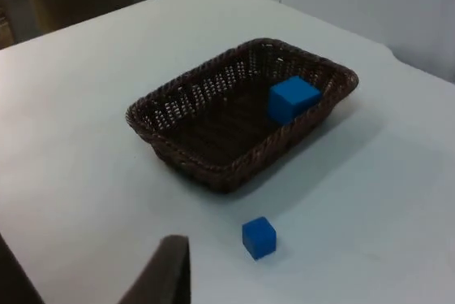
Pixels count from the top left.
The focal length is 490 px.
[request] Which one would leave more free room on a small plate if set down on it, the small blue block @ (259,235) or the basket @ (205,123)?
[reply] The small blue block.
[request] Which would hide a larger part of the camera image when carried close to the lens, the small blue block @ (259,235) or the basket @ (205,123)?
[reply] The basket.
